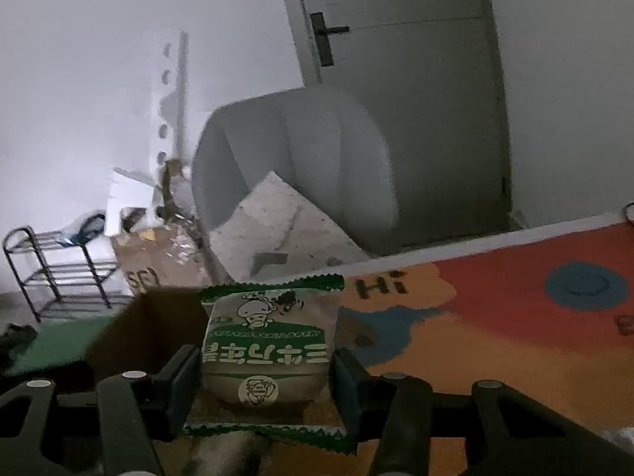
[request] Determine whether the green packet at (269, 335) is narrower than 0.74 in. Write 1 for yes and 0 for no.
[reply] 0
